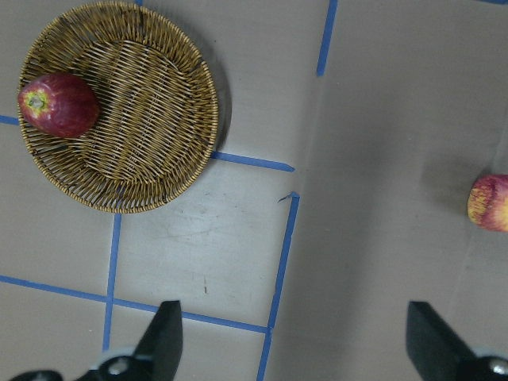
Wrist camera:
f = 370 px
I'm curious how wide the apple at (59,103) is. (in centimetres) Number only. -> 7.7
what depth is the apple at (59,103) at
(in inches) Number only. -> 16.0
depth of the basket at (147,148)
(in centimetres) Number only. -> 48.6
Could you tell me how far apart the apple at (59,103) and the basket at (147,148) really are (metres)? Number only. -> 0.116
